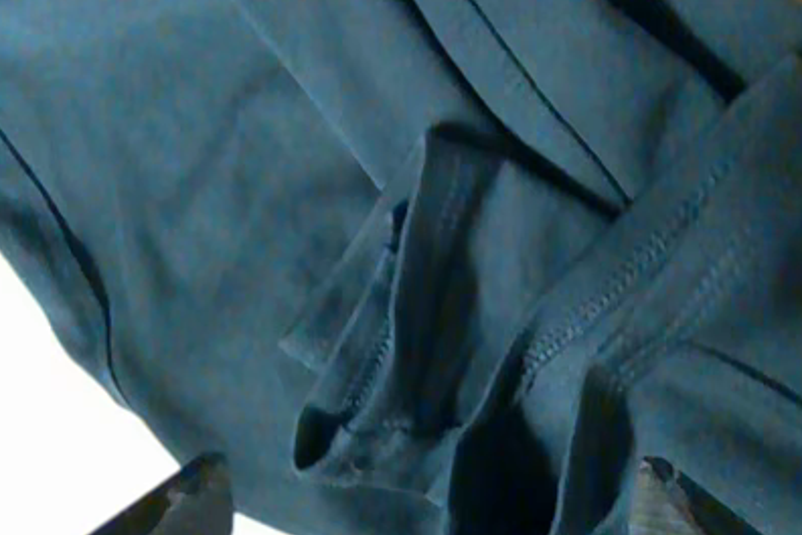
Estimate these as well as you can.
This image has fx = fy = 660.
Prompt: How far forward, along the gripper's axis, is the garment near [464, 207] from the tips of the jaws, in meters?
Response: 0.062

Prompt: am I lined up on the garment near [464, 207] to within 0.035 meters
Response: Yes.

